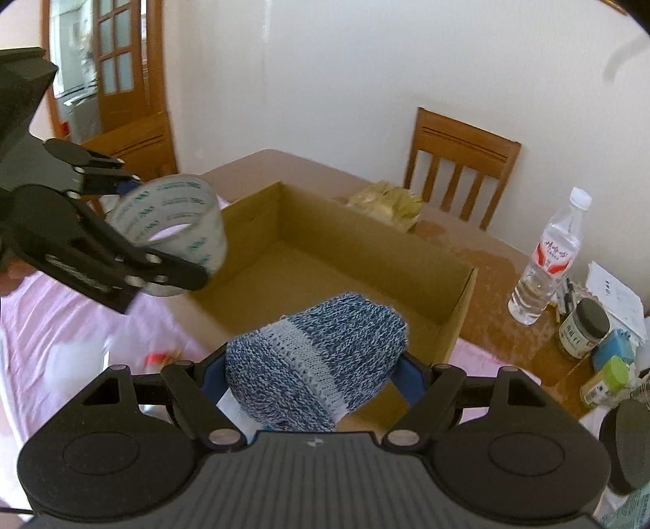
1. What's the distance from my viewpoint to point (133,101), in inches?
Maybe 63.4 inches.
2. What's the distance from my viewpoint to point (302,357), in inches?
Maybe 4.2 inches.
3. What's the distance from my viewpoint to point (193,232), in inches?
Maybe 7.0 inches.
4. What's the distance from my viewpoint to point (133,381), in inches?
Maybe 3.0 inches.
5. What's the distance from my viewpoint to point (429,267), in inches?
Maybe 13.3 inches.
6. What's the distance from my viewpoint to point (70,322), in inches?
Maybe 12.8 inches.
